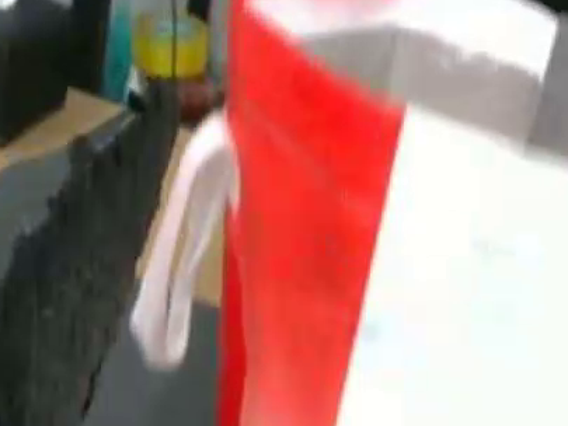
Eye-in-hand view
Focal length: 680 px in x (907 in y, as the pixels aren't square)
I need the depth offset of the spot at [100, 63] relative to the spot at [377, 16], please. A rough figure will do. around 26 inches
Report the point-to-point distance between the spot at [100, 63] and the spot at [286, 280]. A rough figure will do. around 34 inches
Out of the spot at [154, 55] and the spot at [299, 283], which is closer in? the spot at [299, 283]
